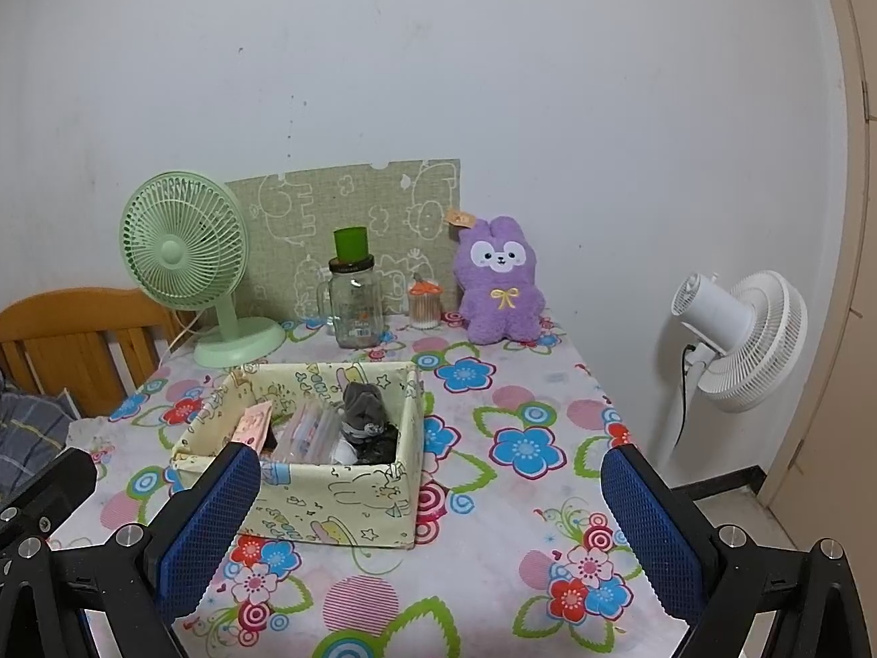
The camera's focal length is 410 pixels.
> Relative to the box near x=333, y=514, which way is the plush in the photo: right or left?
right
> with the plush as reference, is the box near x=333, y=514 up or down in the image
down
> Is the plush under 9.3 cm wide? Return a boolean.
false
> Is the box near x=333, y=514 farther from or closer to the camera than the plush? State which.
closer
